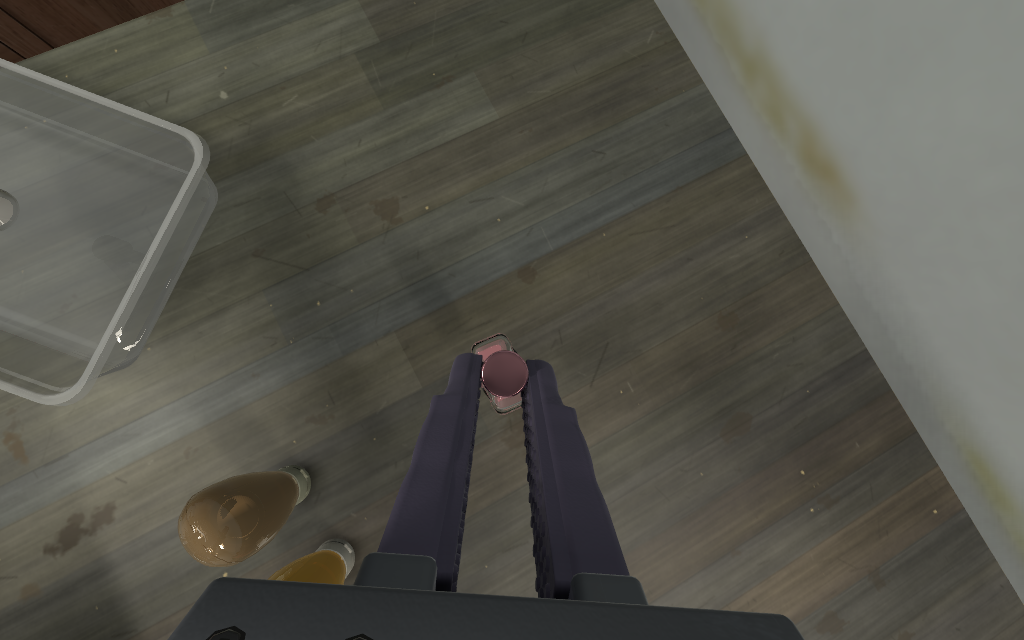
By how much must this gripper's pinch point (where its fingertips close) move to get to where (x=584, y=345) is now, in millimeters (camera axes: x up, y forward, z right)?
(2, 164, 64)

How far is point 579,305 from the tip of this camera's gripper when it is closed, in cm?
18.3

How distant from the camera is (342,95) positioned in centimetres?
34.5

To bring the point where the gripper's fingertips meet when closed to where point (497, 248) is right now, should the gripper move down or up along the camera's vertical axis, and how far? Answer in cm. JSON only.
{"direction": "up", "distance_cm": 8.4}

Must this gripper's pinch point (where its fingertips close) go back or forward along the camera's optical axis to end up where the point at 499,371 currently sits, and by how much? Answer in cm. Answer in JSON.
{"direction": "back", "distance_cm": 2.0}

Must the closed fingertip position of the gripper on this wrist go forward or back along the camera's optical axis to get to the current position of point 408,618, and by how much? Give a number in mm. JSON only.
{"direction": "back", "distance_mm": 116}

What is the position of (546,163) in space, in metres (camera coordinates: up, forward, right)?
(0.138, 0.350, 0.030)

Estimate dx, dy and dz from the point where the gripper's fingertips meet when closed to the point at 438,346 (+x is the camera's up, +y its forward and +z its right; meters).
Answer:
(0.001, 0.156, -0.056)

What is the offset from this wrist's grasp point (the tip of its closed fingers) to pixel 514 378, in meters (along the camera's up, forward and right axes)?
(0.001, -0.020, 0.005)

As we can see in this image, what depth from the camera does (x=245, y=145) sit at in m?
0.334

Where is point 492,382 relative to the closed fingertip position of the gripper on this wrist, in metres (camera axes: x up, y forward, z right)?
(0.000, -0.021, -0.003)

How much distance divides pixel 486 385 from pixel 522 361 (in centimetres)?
1.6

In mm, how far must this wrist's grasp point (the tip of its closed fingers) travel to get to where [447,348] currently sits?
164

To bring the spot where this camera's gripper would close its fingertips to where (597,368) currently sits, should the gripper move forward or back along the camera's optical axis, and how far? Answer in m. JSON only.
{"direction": "forward", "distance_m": 0.163}

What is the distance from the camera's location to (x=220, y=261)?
0.320 m

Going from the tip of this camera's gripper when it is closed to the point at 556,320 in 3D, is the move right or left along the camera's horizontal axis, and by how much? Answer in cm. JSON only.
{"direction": "right", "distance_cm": 4.1}

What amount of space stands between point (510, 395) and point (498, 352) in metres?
0.016

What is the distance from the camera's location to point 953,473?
0.371m

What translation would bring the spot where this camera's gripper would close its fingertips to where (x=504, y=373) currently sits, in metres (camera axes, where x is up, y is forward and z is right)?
(0.003, -0.020, 0.001)

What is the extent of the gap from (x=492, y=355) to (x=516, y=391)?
16 millimetres
